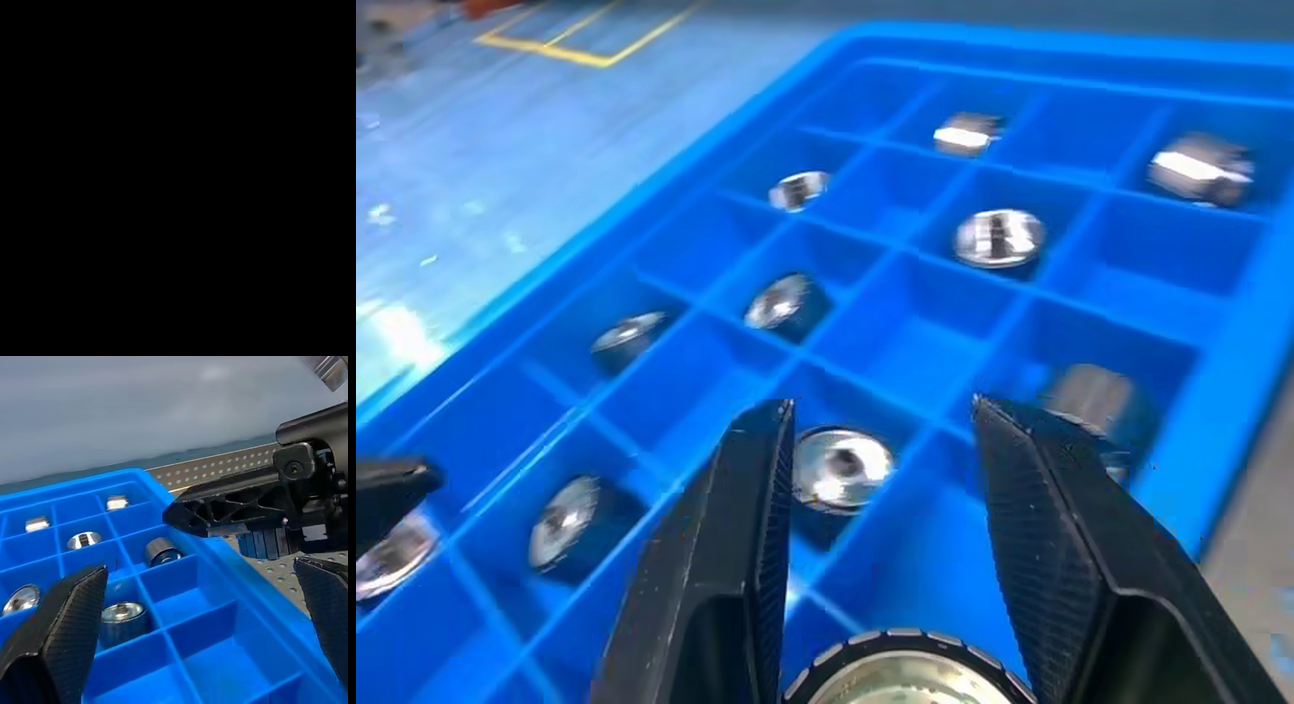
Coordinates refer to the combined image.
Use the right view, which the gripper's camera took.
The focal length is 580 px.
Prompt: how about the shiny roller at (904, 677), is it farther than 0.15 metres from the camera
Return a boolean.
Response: False

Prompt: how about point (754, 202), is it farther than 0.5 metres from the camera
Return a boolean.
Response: False

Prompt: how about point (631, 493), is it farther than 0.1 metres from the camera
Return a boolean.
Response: True

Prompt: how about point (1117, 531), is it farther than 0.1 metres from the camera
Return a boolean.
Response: False

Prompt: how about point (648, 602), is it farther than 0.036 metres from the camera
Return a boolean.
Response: True

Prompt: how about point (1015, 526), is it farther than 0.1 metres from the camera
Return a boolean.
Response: False

